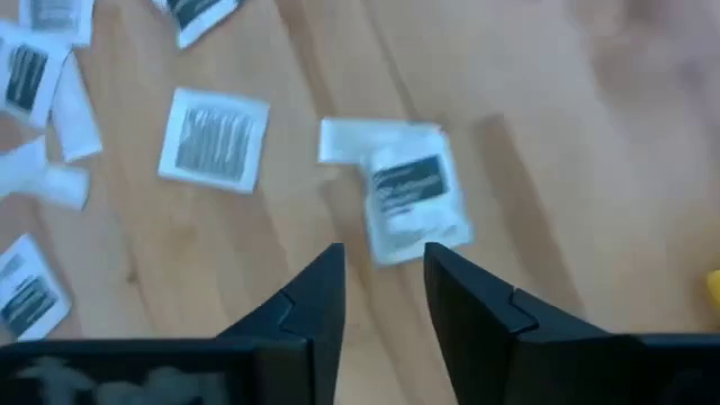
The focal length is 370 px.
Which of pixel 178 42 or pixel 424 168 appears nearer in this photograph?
pixel 424 168

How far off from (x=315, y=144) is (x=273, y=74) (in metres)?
0.045

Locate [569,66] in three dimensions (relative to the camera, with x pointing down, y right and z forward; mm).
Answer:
(-64, 102, 175)

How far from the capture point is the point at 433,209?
184 millimetres

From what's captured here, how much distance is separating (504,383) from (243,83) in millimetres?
188

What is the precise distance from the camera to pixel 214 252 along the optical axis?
7.94 inches

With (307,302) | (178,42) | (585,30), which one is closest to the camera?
(307,302)

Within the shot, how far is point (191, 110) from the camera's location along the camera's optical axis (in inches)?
8.03

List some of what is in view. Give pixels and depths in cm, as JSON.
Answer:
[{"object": "packet", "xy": [411, 192], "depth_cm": 18.6}]

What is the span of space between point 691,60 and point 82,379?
23.7 cm

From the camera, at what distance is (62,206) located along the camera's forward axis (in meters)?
0.216

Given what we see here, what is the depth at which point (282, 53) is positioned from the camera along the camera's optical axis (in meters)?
0.197

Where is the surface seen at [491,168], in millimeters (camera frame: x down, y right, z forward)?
(-16, 65, 180)

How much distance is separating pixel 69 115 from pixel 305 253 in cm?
16.6

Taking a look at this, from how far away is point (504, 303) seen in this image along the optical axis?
70mm

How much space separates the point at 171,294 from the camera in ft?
0.674

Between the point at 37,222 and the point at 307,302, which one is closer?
the point at 307,302

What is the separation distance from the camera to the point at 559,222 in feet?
0.574
